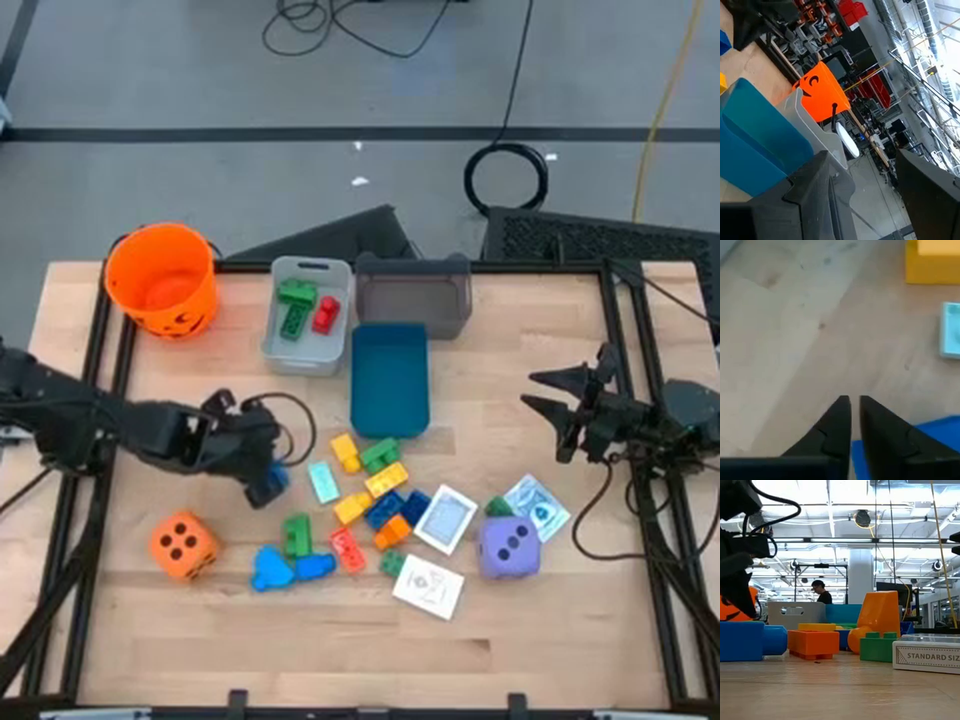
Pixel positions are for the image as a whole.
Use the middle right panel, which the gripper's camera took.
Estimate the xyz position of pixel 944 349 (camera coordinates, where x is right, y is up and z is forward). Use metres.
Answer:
(0.060, 0.006, 0.146)

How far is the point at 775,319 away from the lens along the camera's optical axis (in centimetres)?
16.6

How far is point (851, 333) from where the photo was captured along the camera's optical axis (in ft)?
0.530

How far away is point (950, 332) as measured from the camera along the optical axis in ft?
0.491

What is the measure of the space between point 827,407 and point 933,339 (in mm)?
79

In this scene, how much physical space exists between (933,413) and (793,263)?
13.7cm

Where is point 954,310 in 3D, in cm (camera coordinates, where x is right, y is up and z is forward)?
(7.0, 3.0, 15.2)

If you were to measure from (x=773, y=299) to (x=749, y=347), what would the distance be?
0.122 feet

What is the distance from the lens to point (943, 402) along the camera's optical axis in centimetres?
14.8

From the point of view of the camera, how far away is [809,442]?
0.065 meters

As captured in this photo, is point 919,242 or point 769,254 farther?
point 769,254

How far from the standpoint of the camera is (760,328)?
0.542 feet

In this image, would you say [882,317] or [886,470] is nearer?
[886,470]

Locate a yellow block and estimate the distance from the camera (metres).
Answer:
[949, 251], 0.143 metres

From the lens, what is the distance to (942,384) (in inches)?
5.92

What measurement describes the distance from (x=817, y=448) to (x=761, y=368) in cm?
10.8

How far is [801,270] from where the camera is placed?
0.175 meters
